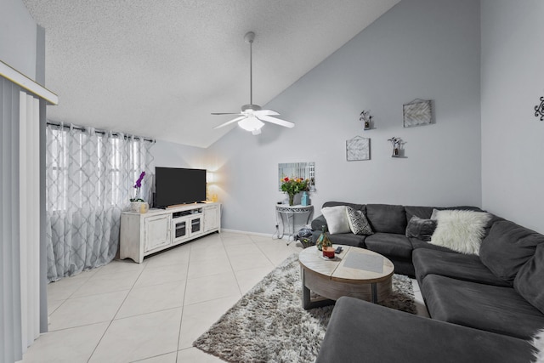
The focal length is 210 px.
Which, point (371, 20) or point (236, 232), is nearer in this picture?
point (371, 20)

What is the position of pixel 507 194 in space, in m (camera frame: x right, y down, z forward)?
(2.55, 0.14, 2.21)

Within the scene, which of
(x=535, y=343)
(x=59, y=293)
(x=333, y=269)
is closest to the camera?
(x=535, y=343)

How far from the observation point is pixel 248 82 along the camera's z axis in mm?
3527

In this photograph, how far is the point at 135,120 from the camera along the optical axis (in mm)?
3107

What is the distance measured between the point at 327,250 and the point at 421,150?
2.34 meters

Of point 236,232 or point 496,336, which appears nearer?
point 496,336

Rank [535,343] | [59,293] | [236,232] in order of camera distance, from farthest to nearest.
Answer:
[236,232] > [59,293] > [535,343]

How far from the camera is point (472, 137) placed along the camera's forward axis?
2.85m

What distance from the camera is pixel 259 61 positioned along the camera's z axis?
10.4ft

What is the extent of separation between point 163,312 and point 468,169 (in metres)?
4.11

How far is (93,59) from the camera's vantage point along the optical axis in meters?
2.09

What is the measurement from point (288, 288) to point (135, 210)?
101 inches

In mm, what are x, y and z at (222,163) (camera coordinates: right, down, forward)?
(-1166, -419, 4809)

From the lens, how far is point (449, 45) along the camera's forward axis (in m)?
2.95

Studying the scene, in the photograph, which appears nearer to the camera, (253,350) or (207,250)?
(253,350)

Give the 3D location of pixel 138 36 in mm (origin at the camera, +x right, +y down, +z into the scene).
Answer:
(-1364, -1481, 2090)

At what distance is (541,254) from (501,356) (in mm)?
1073

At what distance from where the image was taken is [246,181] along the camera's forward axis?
4.55m

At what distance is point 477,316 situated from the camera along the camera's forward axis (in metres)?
1.17

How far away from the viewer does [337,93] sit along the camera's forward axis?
3.71 meters

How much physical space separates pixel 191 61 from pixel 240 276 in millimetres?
2790

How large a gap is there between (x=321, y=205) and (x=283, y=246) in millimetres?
1030
